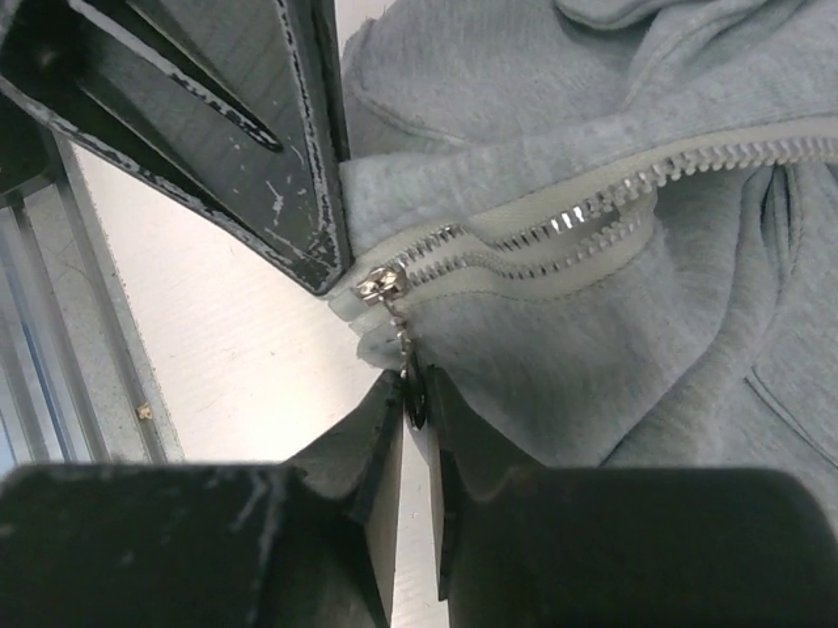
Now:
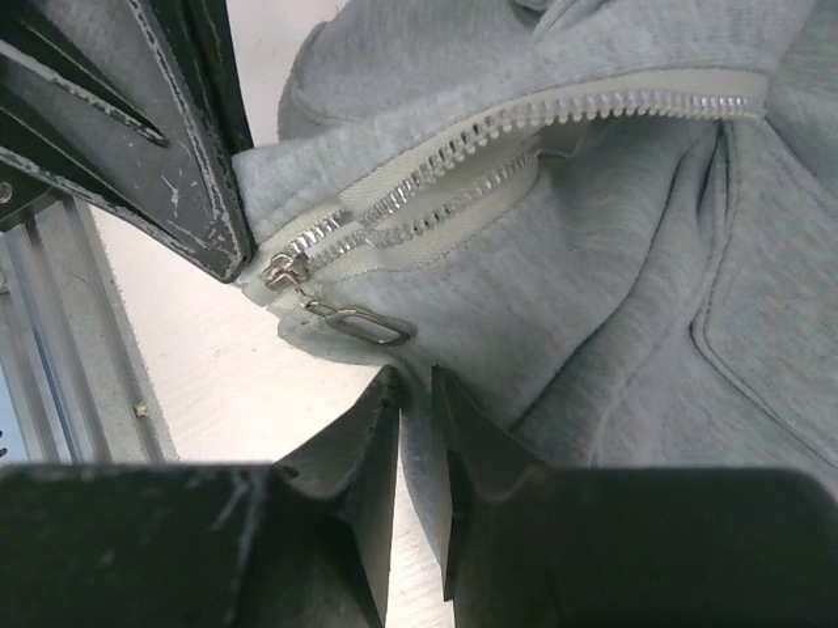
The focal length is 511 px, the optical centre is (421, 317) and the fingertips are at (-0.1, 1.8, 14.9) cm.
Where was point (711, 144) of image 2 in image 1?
[768, 176]
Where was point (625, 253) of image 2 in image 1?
[718, 290]
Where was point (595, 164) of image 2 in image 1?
[675, 196]
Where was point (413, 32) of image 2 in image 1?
[468, 39]
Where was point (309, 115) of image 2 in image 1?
[398, 124]
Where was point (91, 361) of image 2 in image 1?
[88, 359]
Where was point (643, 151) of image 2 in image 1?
[724, 185]
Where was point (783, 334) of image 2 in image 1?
[819, 360]
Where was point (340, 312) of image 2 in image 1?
[428, 330]
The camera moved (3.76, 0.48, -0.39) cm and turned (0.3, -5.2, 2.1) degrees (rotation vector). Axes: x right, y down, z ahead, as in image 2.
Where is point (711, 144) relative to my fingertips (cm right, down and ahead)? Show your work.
In image 1: (768, 176)
Lens distortion: small
Without the rotation = (768, 176) rotated by (-0.3, 5.2, -2.1) degrees = (834, 155)
Disparity in x = 834 − 711 = 123 px
Pixels from centre = 834 − 421 = 413 px
Depth = (focal length × move right − pixels from centre × move ahead) ÷ disparity = (511 × 3.76 − 413 × (-0.39)) ÷ 123 = (1921.36 − (-161.07)) ÷ 123 = 2082.43 ÷ 123 = 16.9 cm
Right of the camera = (x − centre x) × depth ÷ focal length = (711 − 421) × 16.9 ÷ 511 = 9.6 cm
Down from the camera = (y − centre y) × depth ÷ focal length = (144 − 317) × 16.9 ÷ 511 = -5.7 cm
Offset = (right, down, depth) − fingertips = (9.6, -5.7, 16.9) − (-0.1, 1.8, 14.9) = (9.7, -7.5, 2.0) cm
Would the fingertips close on that exact spot? no
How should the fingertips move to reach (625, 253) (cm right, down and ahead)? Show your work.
In image 1: (718, 290)
Lens distortion: small
Without the rotation = (718, 290) rotated by (-0.3, 5.2, -2.1) degrees = (782, 279)
Disparity in x = 782 − 625 = 157 px
Pixels from centre = 782 − 421 = 361 px
Depth = (focal length × move right − pixels from centre × move ahead) ÷ disparity = (511 × 3.76 − 361 × (-0.39)) ÷ 157 = (1921.36 − (-140.79)) ÷ 157 = 2062.15 ÷ 157 = 13.1 cm
Right of the camera = (x − centre x) × depth ÷ focal length = (625 − 421) × 13.1 ÷ 511 = 5.2 cm
Down from the camera = (y − centre y) × depth ÷ focal length = (253 − 317) × 13.1 ÷ 511 = -1.6 cm
Offset = (right, down, depth) − fingertips = (5.2, -1.6, 13.1) − (-0.1, 1.8, 14.9) = (5.3, -3.4, -1.8) cm
Would the fingertips close on that exact spot? no
